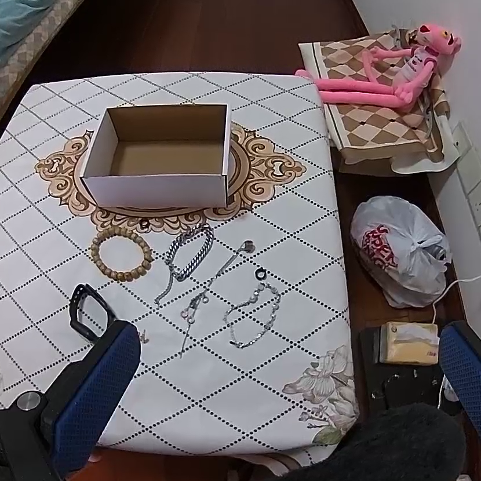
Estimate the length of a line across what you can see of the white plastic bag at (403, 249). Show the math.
Actual span: about 32.2 cm
Endpoints: (369, 198), (437, 301)
Span in the image = sqrt((437 - 369)^2 + (301 - 198)^2) = 123 px
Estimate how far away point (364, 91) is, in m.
0.939
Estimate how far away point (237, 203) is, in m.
0.467
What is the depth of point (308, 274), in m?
0.428
